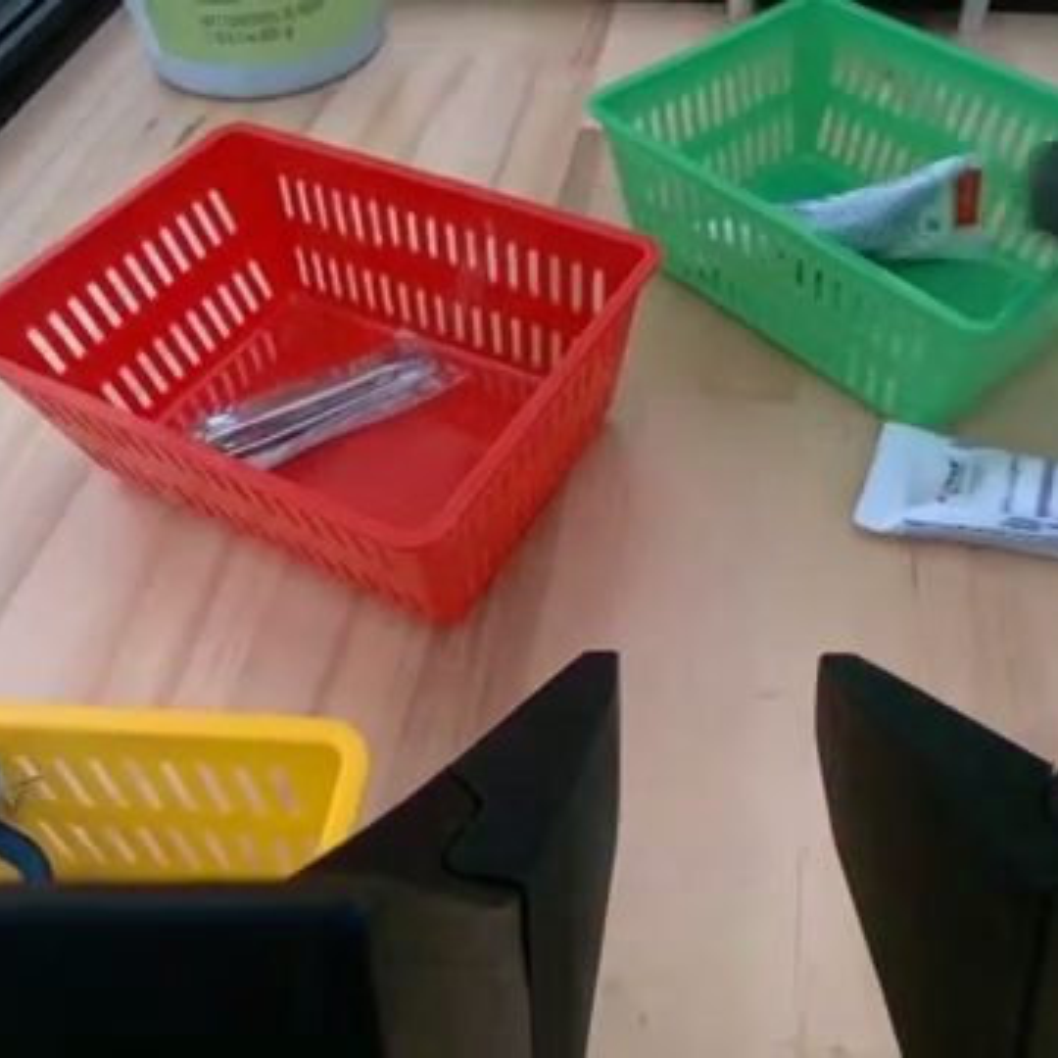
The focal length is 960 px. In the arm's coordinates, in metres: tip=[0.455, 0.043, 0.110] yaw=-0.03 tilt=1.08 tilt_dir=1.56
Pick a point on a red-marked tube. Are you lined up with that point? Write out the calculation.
Red-marked tube: pixel (894, 207)
Where the gripper would land if lowered vertically: (704, 997)
Offset right in the picture ~ 0.070 m
Offset up in the picture ~ 0.227 m
Picture right, in the arm's axes = (cos(yaw), sin(yaw)) = (cos(-0.03), sin(-0.03)) = (1.000, -0.030)
Picture up, in the arm's axes = (-sin(yaw), cos(yaw)) = (0.030, 1.000)
Move = offset right * picture right + offset up * picture up = 0.070 * (1.000, -0.030) + 0.227 * (0.030, 1.000) = (0.077, 0.225) m
Goal = tip + move = (0.455, 0.043) + (0.077, 0.225) = (0.532, 0.268) m
Distance to move = sqrt(0.077**2 + 0.225**2) = 0.238 m
Lined up (within 0.02 m)? 0.238 >= 0.02, so no
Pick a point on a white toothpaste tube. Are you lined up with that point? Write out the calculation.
White toothpaste tube: pixel (1056, 501)
Where the gripper would land if lowered vertically: (704, 997)
Offset right in the picture ~ 0.096 m
Offset up in the picture ~ 0.114 m
Picture right, in the arm's axes = (cos(yaw), sin(yaw)) = (cos(-0.03), sin(-0.03)) = (1.000, -0.030)
Picture up, in the arm's axes = (-sin(yaw), cos(yaw)) = (0.030, 1.000)
Move = offset right * picture right + offset up * picture up = 0.096 * (1.000, -0.030) + 0.114 * (0.030, 1.000) = (0.099, 0.111) m
Goal = tip + move = (0.455, 0.043) + (0.099, 0.111) = (0.554, 0.154) m
Distance to move = sqrt(0.099**2 + 0.111**2) = 0.149 m
Lined up (within 0.02 m)? 0.149 >= 0.02, so no
